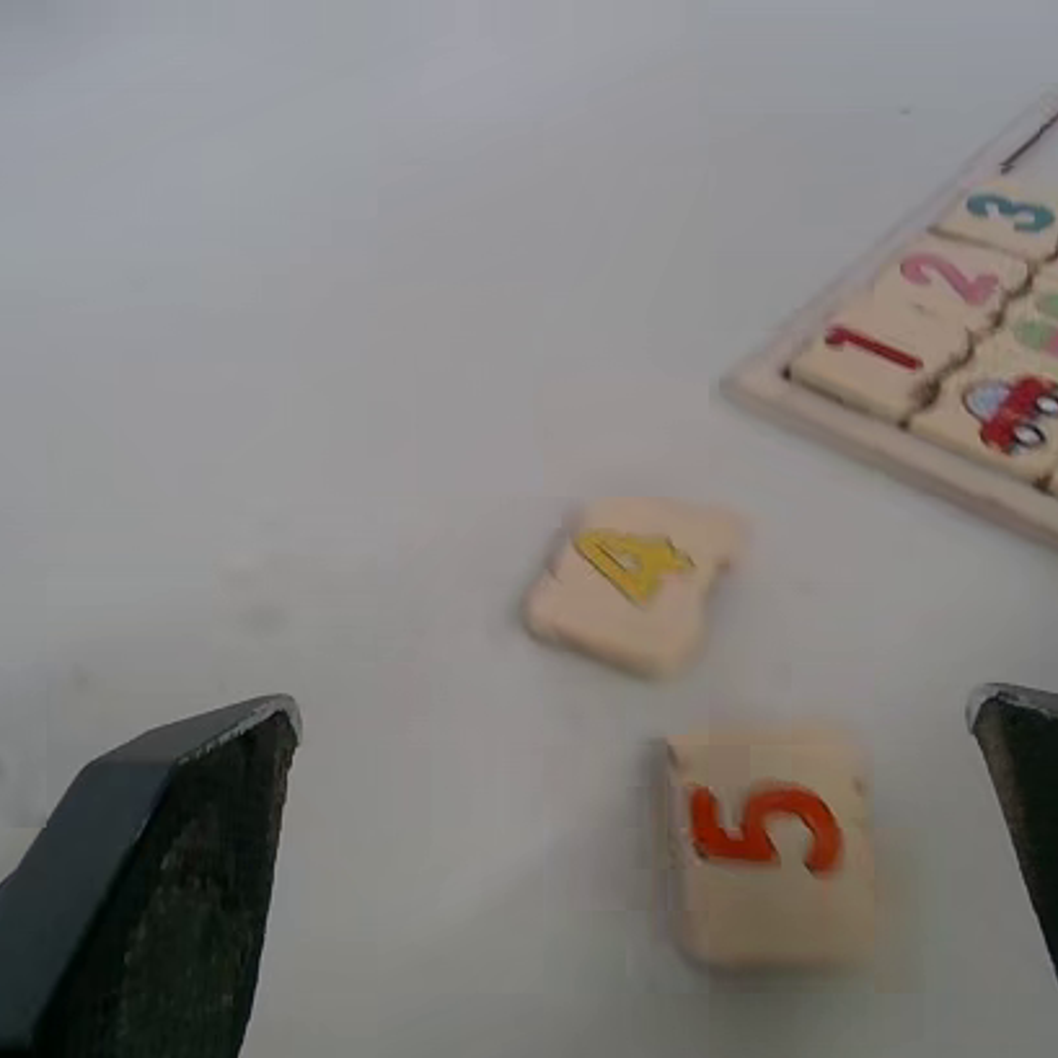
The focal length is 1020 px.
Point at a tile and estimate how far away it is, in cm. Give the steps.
Position in the image: (764, 813)
Edge pixels: (670, 854), (869, 843)
Apparent span = √((869 − 670)² + (854 − 843)²) = 199 px
Real span ≈ 2.7 cm
Depth = focal length × real span ÷ apparent span = 1020 × 2.7 ÷ 199 = 13.8 cm
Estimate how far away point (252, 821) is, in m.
0.09
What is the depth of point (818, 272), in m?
0.24
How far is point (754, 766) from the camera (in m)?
0.15
